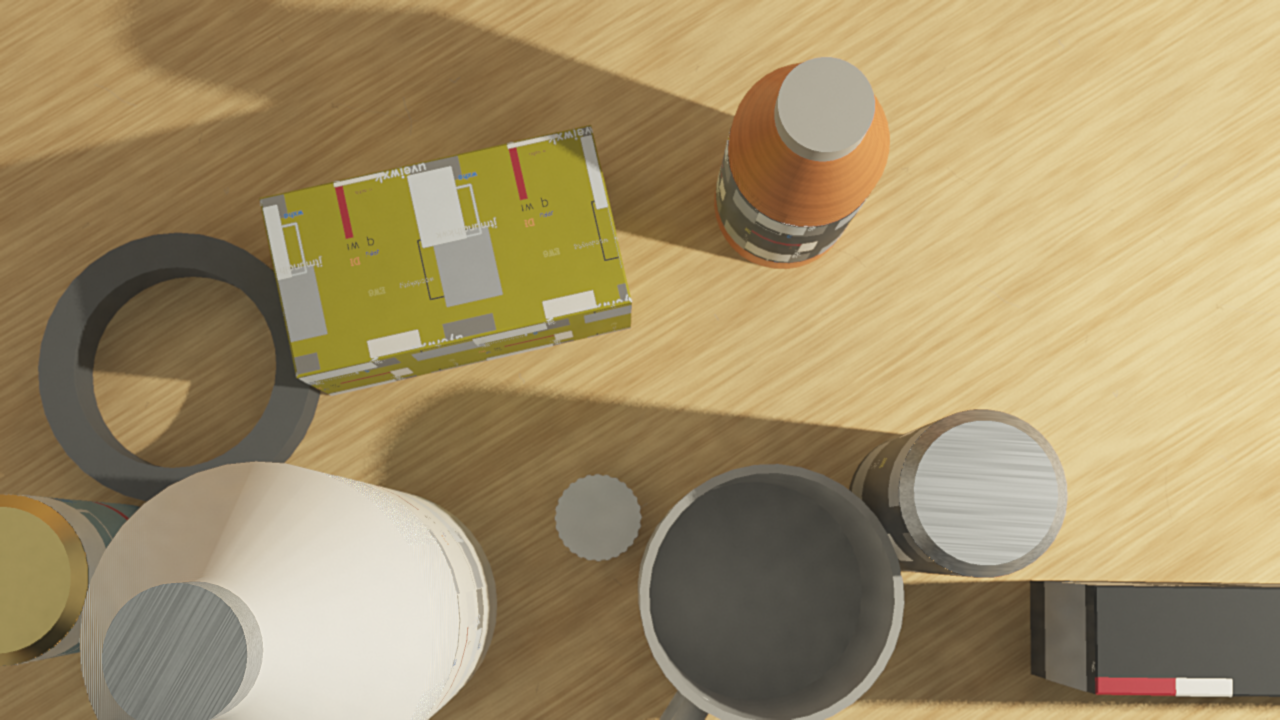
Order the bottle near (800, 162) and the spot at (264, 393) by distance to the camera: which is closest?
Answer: The bottle near (800, 162).
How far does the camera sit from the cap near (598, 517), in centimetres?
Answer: 65.4 centimeters.
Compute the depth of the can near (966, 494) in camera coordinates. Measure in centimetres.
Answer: 53.9 centimeters.
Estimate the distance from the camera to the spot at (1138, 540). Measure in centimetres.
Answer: 67.2 centimeters.
